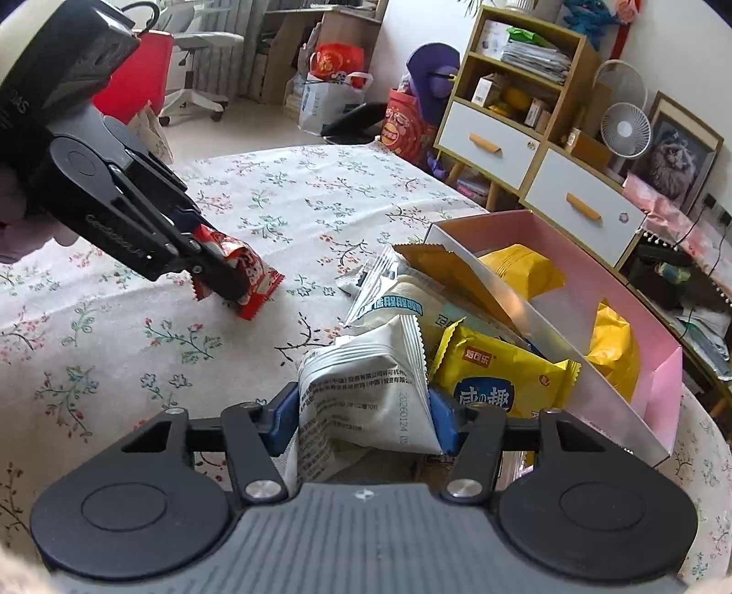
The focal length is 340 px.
I'd like the distance from the camera to the point at (387,213). Answer in a sentence.
Answer: It's 38.6 centimetres away.
Checking: how far is the point at (362,242) from my camera right now? Tell me briefly.
Answer: Maybe 32.8 centimetres.
I'd like to know how much farther the point at (180,152) is than the point at (323,224) from where the camera is. Tell me briefly.
Answer: About 87.4 centimetres.
Which is more close to camera, the point at (411,129) or the point at (370,475)? Answer in a sentence.
Answer: It looks like the point at (370,475) is nearer.
What distance separates the point at (102,405) from the camera? Tell me briefly.
Answer: About 15.0 centimetres.
